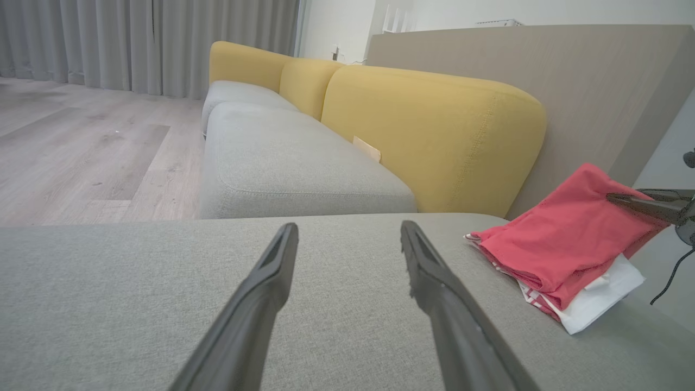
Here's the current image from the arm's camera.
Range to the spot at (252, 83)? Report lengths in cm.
I'd say 255 cm.

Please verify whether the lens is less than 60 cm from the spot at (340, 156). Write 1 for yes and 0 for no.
0

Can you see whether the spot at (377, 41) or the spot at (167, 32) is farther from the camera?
The spot at (167, 32) is farther.

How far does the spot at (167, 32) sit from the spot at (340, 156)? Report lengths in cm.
About 323 cm.

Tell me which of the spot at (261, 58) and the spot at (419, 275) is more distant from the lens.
The more distant is the spot at (261, 58).

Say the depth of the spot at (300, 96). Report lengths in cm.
Somewhere near 194 cm.

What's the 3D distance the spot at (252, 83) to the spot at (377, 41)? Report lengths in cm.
Around 141 cm, point to point.

